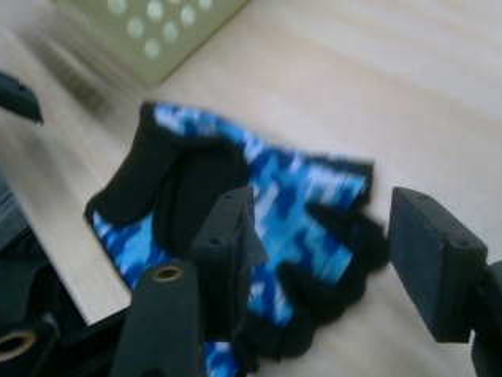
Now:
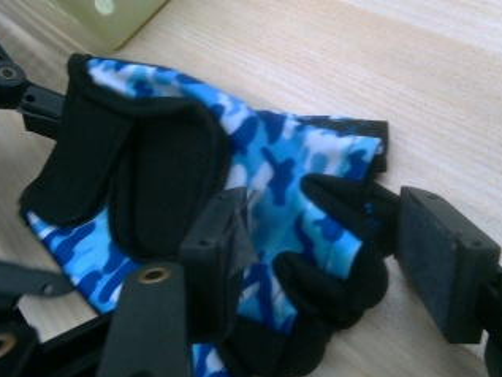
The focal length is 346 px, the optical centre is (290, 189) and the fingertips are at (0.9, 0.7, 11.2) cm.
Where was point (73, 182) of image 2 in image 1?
[129, 195]
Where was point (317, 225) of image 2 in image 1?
[319, 239]
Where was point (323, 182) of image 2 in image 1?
[320, 207]
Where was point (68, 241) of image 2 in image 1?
[120, 238]
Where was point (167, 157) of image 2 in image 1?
[201, 180]
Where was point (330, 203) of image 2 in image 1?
[329, 221]
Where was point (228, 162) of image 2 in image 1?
[246, 184]
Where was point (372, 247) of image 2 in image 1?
[358, 261]
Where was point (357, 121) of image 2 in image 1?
[348, 161]
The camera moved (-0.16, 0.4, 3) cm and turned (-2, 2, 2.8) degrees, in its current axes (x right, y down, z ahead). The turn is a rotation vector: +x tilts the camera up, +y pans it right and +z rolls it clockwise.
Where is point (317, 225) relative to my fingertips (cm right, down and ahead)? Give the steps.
Same point in image 1: (319, 239)
Lens distortion: small
Corrected for the turn = (319, 239) rotated by (2, -2, -2.8) degrees = (309, 225)
Parallax in x = 309 - 317 = -8 px, too small to triangulate
Estimated depth ~ 10.7 cm
Right of the camera = (x - centre x) * depth / focal length = (317 - 290) * 10.7 / 346 = 0.8 cm
Down from the camera = (y - centre y) * depth / focal length = (225 - 189) * 10.7 / 346 = 1.1 cm
From the fingertips = (right, down, depth) - fingertips = (0.8, 1.1, 10.7) - (0.9, 0.7, 11.2) = (-0.1, 0.4, -0.5) cm
Between the fingers? yes
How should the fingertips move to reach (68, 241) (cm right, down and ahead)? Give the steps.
Same point in image 1: (120, 238)
Lens distortion: small
Corrected for the turn = (120, 238) rotated by (2, -2, -2.8) degrees = (108, 235)
Parallax in x = 108 - 68 = 40 px
Pixels from centre = 108 - 290 = -182 px
Depth = (focal length * move right - pixels from centre * move ahead) / parallax = (346 * (-0.16) - (-182) * 3) / 40 = (-55.36 - (-546)) / 40 = 490.64 / 40 = 12.3 cm
Right of the camera = (x - centre x) * depth / focal length = (68 - 290) * 12.3 / 346 = -7.9 cm
Down from the camera = (y - centre y) * depth / focal length = (241 - 189) * 12.3 / 346 = 1.8 cm
From the fingertips = (right, down, depth) - fingertips = (-7.9, 1.8, 12.3) - (0.9, 0.7, 11.2) = (-8.8, 1.1, 1.1) cm
Between the fingers? no
